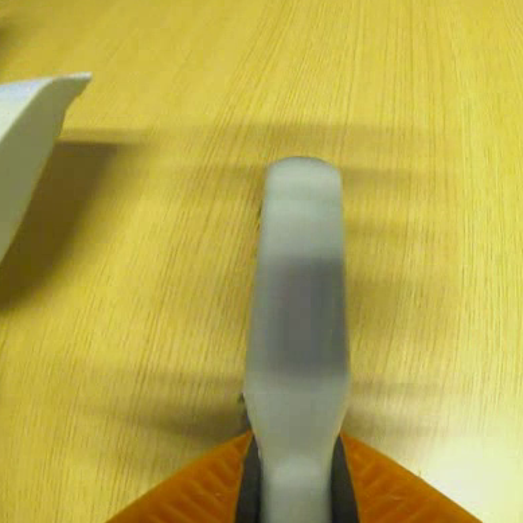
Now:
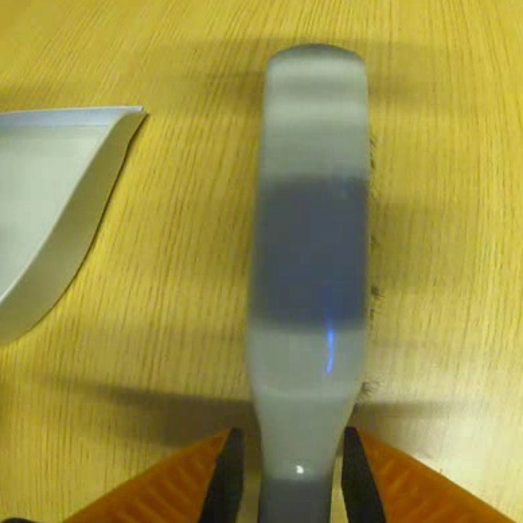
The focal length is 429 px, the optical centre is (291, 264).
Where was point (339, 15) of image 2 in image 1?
[307, 97]
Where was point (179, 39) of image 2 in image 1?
[180, 113]
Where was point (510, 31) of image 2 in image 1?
[451, 107]
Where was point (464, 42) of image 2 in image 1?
[408, 119]
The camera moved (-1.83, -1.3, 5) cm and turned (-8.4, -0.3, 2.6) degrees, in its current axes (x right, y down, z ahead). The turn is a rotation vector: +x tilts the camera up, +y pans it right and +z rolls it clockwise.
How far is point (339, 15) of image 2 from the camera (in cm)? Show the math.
In image 1: (307, 97)
Lens distortion: too large to triangulate
Estimated depth ≈ 17.9 cm
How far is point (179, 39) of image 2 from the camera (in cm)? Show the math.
In image 1: (180, 113)
Lens distortion: too large to triangulate
Estimated depth ≈ 18.1 cm
